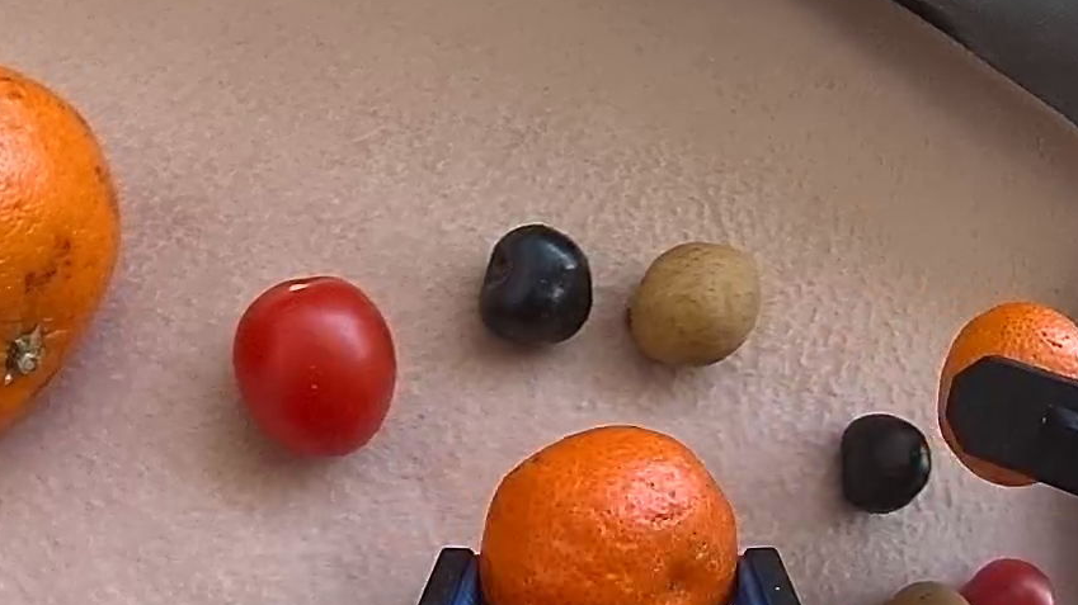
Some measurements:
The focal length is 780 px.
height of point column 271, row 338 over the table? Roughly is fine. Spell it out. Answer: two centimetres
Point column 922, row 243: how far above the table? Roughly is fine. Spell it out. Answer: zero centimetres
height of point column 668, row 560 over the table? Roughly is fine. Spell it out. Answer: five centimetres
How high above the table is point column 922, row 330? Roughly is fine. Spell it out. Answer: zero centimetres
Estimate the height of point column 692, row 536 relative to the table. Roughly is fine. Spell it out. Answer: five centimetres
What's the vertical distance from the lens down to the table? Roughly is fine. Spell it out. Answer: fifteen centimetres
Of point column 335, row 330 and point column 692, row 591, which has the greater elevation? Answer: point column 692, row 591
